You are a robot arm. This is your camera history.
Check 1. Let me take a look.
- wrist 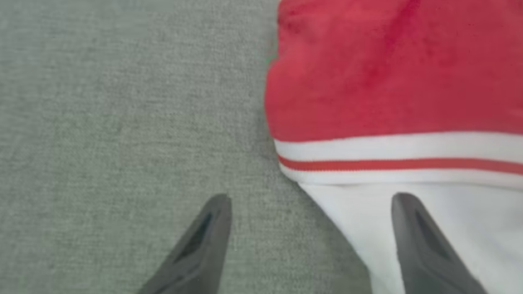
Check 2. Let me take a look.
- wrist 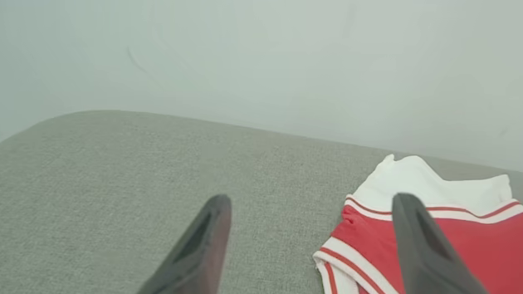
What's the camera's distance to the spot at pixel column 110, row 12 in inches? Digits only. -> 25.3
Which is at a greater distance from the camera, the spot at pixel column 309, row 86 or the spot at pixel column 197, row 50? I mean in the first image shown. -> spot at pixel column 197, row 50
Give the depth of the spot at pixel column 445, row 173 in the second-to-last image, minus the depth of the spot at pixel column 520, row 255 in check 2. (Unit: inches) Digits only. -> -5.8
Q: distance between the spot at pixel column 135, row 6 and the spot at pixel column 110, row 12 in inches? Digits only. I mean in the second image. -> 1.6
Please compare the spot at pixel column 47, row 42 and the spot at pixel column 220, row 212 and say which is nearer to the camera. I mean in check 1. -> spot at pixel column 220, row 212
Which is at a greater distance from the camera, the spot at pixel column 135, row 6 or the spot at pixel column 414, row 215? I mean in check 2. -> spot at pixel column 135, row 6
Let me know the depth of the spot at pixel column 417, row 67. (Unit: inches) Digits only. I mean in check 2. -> 23.1
